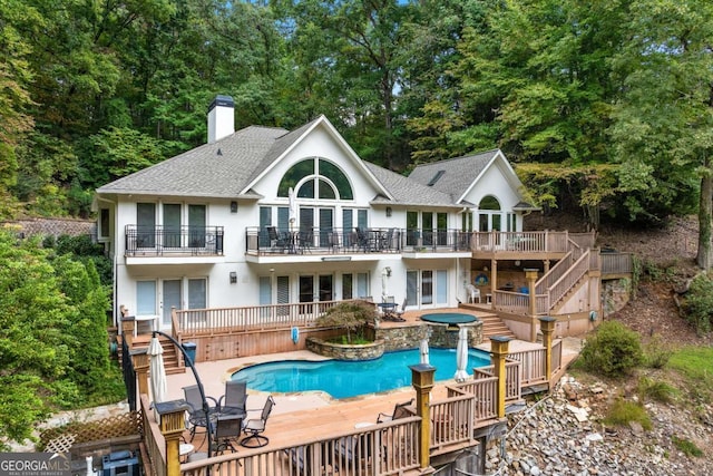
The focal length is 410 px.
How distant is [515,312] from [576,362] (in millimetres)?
3958

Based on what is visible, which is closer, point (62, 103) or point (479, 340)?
point (479, 340)

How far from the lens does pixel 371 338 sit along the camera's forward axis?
1532 cm

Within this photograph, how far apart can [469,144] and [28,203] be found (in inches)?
980

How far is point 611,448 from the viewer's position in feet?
33.7

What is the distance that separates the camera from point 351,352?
14148 mm

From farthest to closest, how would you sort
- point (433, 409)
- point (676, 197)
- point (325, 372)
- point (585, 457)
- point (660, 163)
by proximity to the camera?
point (676, 197), point (660, 163), point (325, 372), point (585, 457), point (433, 409)

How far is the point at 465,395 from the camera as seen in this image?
7.99 meters

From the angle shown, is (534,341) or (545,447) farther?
(534,341)

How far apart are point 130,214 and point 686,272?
23.5 meters

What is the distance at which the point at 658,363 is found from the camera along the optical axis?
12945mm

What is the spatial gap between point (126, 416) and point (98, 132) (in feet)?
84.4

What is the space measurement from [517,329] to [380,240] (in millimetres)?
6734

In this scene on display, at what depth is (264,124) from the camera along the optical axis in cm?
3156

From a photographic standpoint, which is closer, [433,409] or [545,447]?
[433,409]

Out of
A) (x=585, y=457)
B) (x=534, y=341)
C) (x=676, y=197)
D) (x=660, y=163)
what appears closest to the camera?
(x=585, y=457)

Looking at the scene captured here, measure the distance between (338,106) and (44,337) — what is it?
94.0 ft

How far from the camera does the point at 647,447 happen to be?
10.4m

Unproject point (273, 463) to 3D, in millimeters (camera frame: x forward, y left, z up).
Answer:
(5941, 1215, -3296)

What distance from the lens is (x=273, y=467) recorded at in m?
5.93

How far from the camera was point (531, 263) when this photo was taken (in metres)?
20.8

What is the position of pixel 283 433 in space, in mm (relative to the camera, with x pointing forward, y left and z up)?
(7879, 1417, -3786)

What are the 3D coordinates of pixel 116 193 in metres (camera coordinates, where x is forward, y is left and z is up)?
(13.37, 7.91, 1.47)
